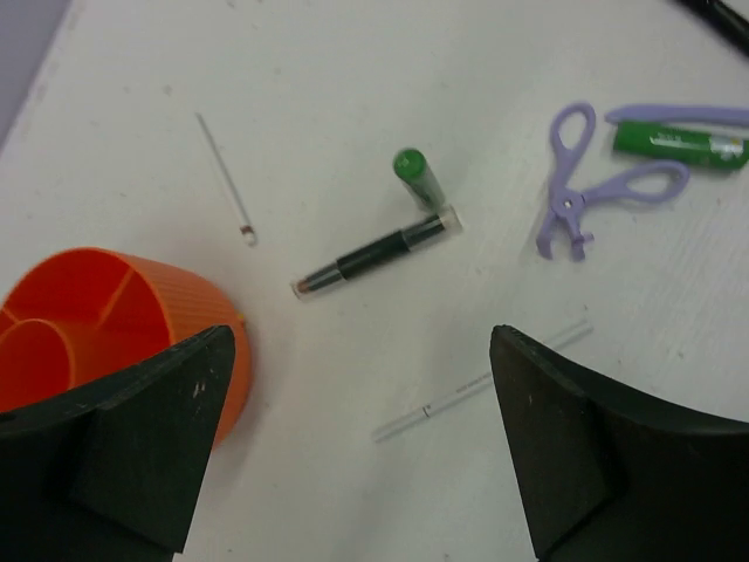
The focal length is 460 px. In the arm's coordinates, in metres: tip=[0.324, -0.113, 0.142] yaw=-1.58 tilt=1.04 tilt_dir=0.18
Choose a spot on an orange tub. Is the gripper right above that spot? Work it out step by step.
Orange tub: at (63, 330)
Where the gripper would land: (444, 341)
Gap right in the picture ≈ -0.176 m
Gap up in the picture ≈ 0.006 m
Picture right, in the arm's axes = (cos(yaw), sin(yaw)) = (cos(-1.58), sin(-1.58)) = (-0.009, -1.000)
Picture up, in the arm's axes = (-sin(yaw), cos(yaw)) = (1.000, -0.009)
Move = gap right × picture right + gap up × picture up = -0.176 × (-0.009, -1.000) + 0.006 × (1.000, -0.009) = (0.008, 0.176) m
New position = tip + move = (0.324, -0.113) + (0.008, 0.176) = (0.332, 0.063) m
Distance to move = √(0.008² + 0.176²) = 0.176 m
Lined up (within 0.02 m)? 0.176 ≥ 0.02, so no
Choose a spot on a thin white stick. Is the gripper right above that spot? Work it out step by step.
Thin white stick: at (229, 190)
Where the gripper would land: (444, 341)
Gap right in the picture ≈ -0.165 m
Gap up in the picture ≈ 0.119 m
Picture right, in the arm's axes = (cos(yaw), sin(yaw)) = (cos(-1.58), sin(-1.58)) = (-0.009, -1.000)
Picture up, in the arm's axes = (-sin(yaw), cos(yaw)) = (1.000, -0.009)
Move = gap right × picture right + gap up × picture up = -0.165 × (-0.009, -1.000) + 0.119 × (1.000, -0.009) = (0.120, 0.164) m
New position = tip + move = (0.324, -0.113) + (0.120, 0.164) = (0.444, 0.051) m
Distance to move = √(0.120² + 0.164²) = 0.203 m
Lined up (within 0.02 m)? 0.203 ≥ 0.02, so no
